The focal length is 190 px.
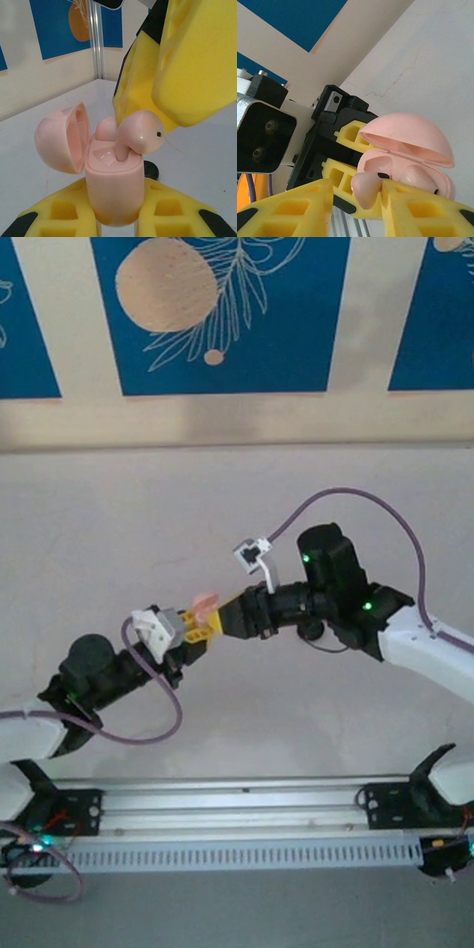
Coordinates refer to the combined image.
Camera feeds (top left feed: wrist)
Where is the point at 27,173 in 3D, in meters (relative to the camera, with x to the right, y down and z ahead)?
(-0.168, 0.103, 0.355)

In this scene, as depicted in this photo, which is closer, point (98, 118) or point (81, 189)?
point (81, 189)

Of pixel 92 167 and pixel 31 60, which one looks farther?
pixel 31 60

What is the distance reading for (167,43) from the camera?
0.061 m

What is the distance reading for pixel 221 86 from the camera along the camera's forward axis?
0.050 m

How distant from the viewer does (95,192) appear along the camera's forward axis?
2.63 inches

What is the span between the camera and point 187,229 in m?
0.061

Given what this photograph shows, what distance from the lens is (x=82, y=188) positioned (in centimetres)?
8.1

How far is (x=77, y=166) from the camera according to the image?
7.1 centimetres

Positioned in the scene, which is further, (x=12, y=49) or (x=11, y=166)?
(x=12, y=49)

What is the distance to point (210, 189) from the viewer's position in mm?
308

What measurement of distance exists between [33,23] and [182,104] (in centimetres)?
67.9

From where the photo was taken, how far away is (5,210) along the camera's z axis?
289mm

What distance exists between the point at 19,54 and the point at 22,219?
2.050 feet

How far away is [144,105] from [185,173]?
0.951ft

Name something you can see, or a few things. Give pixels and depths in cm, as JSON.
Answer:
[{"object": "metal frame post", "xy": [97, 40], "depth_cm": 82.0}, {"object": "pink charging case", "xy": [115, 185], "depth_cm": 6.4}, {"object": "pale pink earbud", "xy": [142, 132], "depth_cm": 6.4}]

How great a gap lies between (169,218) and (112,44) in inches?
32.44

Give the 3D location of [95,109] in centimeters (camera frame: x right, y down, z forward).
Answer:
(-6.9, -2.7, 58.6)
